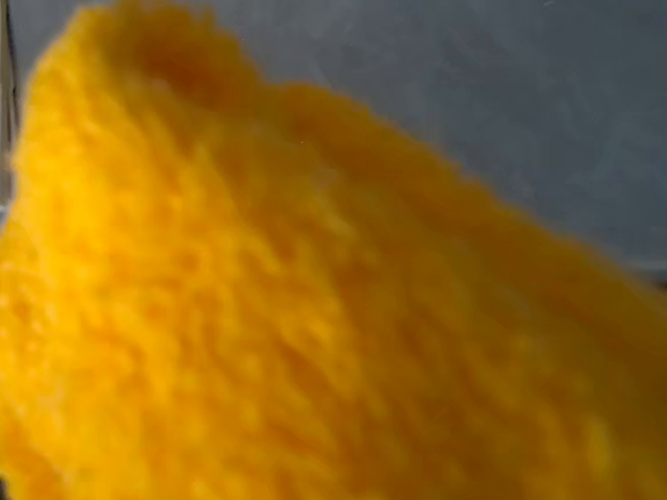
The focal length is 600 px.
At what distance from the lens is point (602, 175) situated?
0.756ft

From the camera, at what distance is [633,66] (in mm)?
226

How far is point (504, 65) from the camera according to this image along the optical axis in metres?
0.248

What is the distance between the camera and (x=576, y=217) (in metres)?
0.235

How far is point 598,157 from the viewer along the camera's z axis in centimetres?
23.1

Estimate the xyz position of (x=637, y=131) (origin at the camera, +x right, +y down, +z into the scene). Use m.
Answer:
(0.093, -0.036, 0.225)

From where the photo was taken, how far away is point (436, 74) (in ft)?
0.866

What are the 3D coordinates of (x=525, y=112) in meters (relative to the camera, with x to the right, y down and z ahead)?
(0.066, -0.047, 0.244)

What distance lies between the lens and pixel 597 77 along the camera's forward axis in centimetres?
23.1

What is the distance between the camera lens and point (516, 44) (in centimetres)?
24.6

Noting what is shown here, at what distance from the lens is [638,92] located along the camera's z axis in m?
0.225
